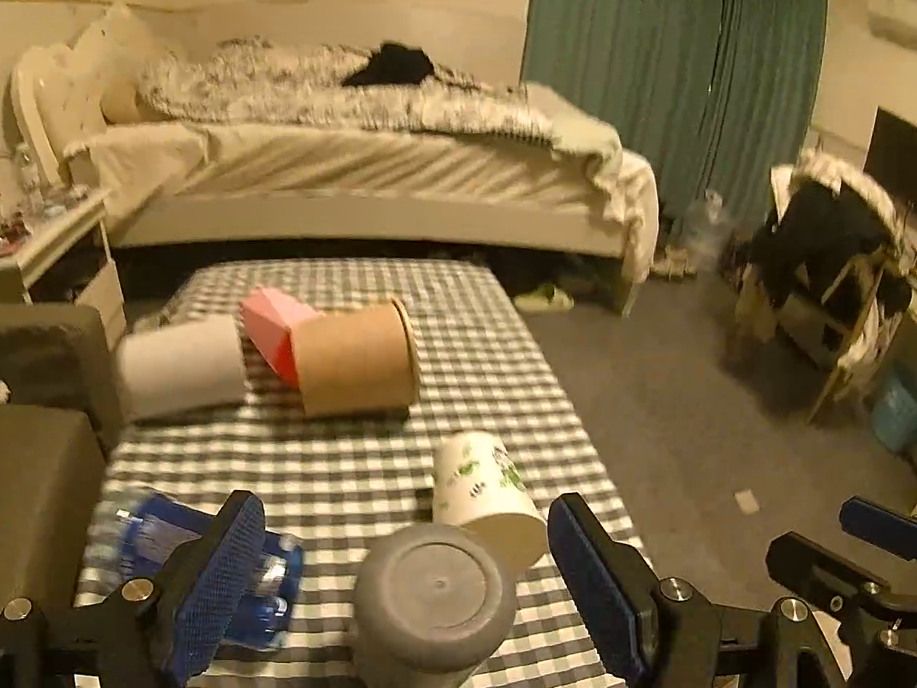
<question>Is the brown paper cup at (354, 361) too wide to fit in a gripper that opens to 21 centimetres?</question>
<answer>No.</answer>
<question>In the frame, which way do you look from the brown paper cup at (354, 361) to find the white cup at (481, 494): down or up?</question>
<answer>Down.</answer>
